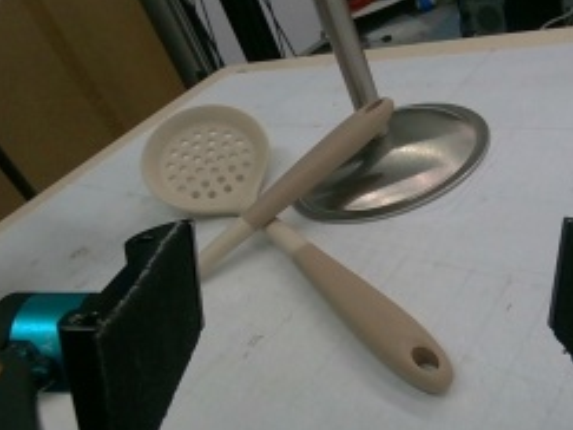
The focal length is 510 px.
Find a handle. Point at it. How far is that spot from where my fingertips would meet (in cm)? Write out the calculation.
Where the fingertips would meet: at (363, 261), depth ≈ 11.2 cm
Handle: at (383, 324), depth ≈ 22.0 cm
Ahead = object depth − fingertip depth = 22.0 − 11.2 = 10.8 cm
Right of the fingertips ≈ 1.7 cm
Down from the fingertips ≈ 3.4 cm
Total distance = √(ahead² + right² + down²) = √(10.8² + 1.7² + 3.4²) = 11.4 cm
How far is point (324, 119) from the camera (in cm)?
46.4
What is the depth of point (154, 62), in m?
2.153
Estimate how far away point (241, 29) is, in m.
1.470
